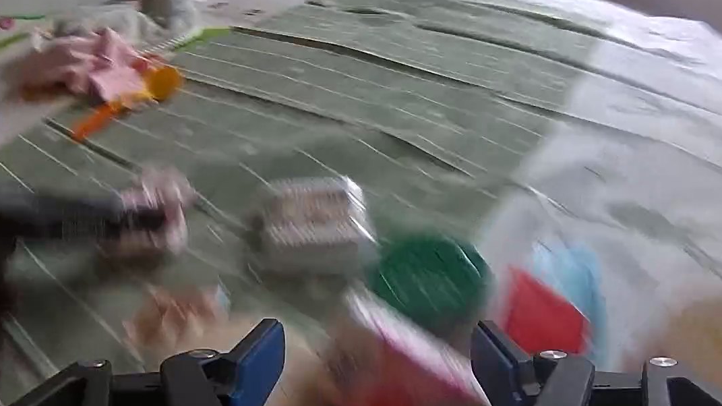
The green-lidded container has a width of 60 mm.
